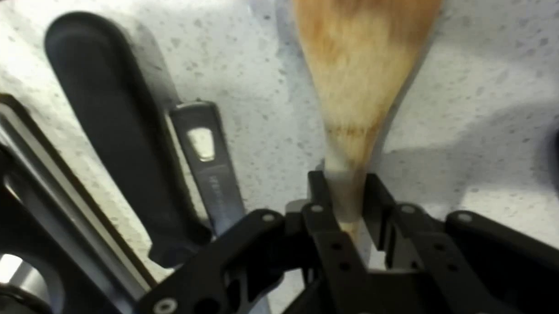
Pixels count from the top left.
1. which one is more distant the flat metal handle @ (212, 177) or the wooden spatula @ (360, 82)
The more distant is the flat metal handle.
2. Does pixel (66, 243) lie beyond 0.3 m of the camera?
No
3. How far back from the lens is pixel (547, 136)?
Close to 17.0 cm.
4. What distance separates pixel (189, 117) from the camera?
Approximately 15.3 cm.
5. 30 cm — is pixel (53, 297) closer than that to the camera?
Yes
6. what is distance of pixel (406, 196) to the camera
18.6 cm or so.
